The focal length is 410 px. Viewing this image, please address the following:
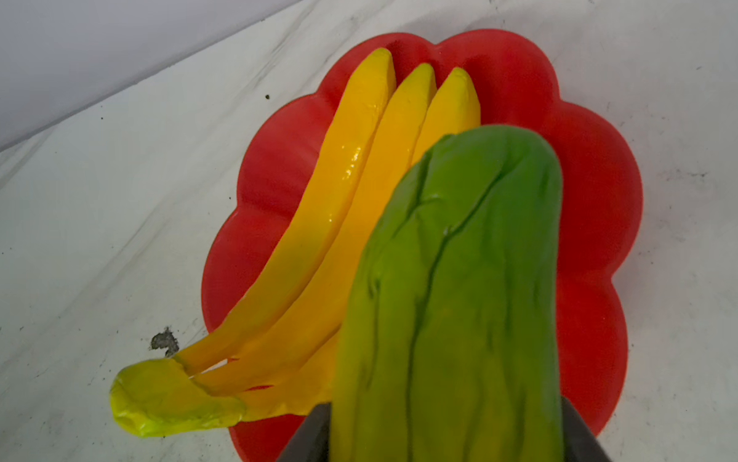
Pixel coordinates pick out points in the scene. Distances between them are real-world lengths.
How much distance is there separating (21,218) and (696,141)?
0.64 m

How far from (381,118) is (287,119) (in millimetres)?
74

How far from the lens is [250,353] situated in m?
0.23

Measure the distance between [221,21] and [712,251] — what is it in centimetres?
47.7

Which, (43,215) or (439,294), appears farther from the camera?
(43,215)

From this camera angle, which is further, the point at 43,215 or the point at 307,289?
the point at 43,215

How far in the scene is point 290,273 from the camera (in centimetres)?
26.3

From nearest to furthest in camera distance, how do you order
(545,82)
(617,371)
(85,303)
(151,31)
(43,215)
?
1. (617,371)
2. (545,82)
3. (85,303)
4. (151,31)
5. (43,215)

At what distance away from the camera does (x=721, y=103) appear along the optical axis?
0.648ft

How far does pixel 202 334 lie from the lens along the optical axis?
349 millimetres

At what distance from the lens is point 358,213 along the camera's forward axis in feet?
0.84

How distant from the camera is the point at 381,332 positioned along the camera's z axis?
0.251 ft

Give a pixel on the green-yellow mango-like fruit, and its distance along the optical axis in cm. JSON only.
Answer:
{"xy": [453, 305], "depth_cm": 7.5}

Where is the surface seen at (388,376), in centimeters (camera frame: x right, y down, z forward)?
(0.4, 2.3, 7.3)

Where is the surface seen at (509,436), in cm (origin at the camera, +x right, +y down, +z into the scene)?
(2.3, 3.1, 6.8)

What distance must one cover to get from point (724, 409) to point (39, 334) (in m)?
0.53

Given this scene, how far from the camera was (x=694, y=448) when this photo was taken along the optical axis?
17.9 cm

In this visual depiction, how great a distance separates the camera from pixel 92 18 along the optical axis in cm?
45.1
